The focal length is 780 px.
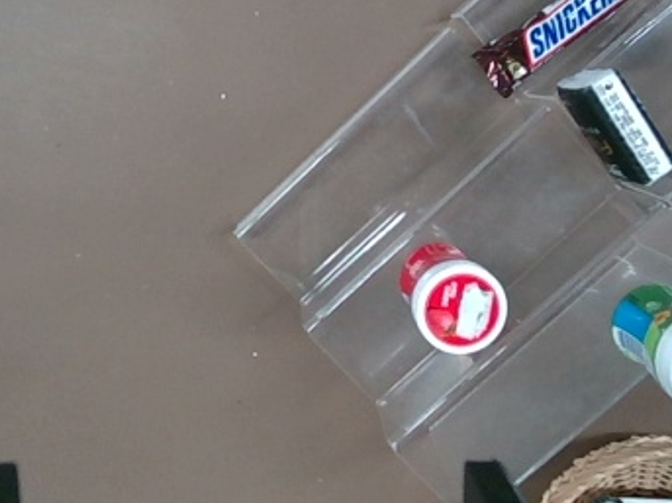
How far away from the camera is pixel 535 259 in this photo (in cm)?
61.9

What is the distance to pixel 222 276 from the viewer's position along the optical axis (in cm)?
61.9

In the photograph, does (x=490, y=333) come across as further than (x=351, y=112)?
No

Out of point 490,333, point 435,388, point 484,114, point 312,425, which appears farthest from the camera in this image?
point 312,425

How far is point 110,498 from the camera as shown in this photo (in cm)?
65.7

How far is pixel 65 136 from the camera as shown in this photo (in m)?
0.593

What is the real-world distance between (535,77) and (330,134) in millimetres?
158

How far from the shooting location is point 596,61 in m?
0.579

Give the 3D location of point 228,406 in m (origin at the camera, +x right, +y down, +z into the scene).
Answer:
(-0.088, 0.126, 0.641)

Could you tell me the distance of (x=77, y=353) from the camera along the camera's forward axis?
0.630 m

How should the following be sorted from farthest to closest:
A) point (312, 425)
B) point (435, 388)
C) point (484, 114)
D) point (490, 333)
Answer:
point (312, 425) → point (484, 114) → point (435, 388) → point (490, 333)

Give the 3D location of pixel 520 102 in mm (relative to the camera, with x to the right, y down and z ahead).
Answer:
(138, -112, 584)

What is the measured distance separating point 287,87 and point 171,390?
0.263m

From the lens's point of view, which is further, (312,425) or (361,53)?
(312,425)

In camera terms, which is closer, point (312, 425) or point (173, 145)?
point (173, 145)

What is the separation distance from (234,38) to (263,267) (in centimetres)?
18.0

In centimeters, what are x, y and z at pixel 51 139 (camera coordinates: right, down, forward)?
(-22.2, -8.7, 59.3)

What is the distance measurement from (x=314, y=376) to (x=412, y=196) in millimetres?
166

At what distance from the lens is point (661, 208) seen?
0.519 metres

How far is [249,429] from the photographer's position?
2.118 ft

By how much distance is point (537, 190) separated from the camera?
0.610 meters

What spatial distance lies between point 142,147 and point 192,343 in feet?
0.534

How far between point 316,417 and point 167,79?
29.7cm
